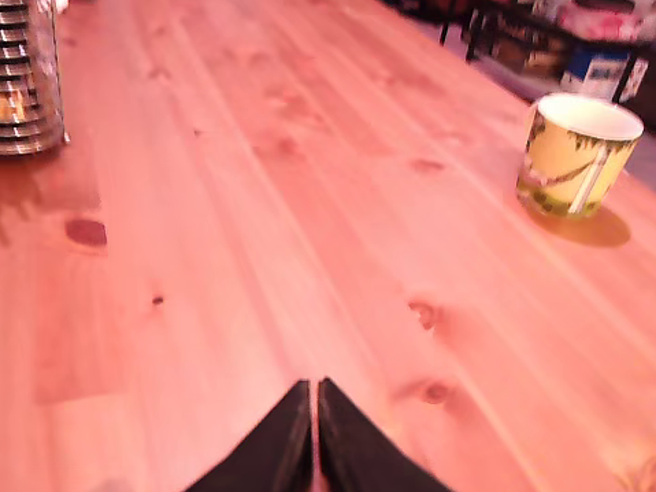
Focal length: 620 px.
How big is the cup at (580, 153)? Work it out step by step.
Real size ≈ 10.7 cm
Opposite edges: (567, 215), (592, 98)
Apparent size = √((592 - 567)² + (215 - 98)²) = 120 px
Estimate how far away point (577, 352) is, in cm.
39.6
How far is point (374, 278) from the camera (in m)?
0.434
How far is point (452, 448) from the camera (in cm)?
32.5
